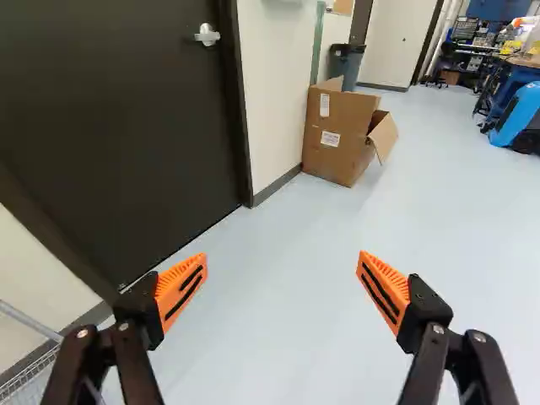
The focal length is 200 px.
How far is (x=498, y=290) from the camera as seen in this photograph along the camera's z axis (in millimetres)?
1007

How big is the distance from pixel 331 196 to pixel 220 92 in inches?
41.83

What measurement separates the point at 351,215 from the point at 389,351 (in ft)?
2.75

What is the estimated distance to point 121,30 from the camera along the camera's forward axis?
0.65 m

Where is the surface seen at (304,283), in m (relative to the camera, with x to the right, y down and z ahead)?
(0.144, 0.382, 1.051)

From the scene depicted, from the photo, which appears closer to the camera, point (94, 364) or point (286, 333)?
point (94, 364)

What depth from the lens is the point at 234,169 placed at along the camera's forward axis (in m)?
1.32

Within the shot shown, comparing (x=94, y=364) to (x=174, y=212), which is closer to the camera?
(x=94, y=364)

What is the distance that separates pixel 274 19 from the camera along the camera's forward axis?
0.98 meters

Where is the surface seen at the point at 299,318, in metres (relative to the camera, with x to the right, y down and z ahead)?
(0.104, 0.497, 0.923)

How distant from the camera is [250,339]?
0.86 meters

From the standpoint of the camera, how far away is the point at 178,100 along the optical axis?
2.896 feet

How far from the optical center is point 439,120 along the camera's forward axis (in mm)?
3173

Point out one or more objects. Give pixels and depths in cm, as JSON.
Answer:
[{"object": "open brown cardboard box", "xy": [337, 139], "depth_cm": 151.9}, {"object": "silver lever handle", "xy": [208, 35], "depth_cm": 81.0}, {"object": "white wall", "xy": [274, 101], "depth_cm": 122.6}]

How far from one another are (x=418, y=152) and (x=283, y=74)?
1915 mm

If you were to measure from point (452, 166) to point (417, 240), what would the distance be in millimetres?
1343

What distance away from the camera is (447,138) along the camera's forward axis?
2580mm

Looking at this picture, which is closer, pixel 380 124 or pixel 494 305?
pixel 494 305
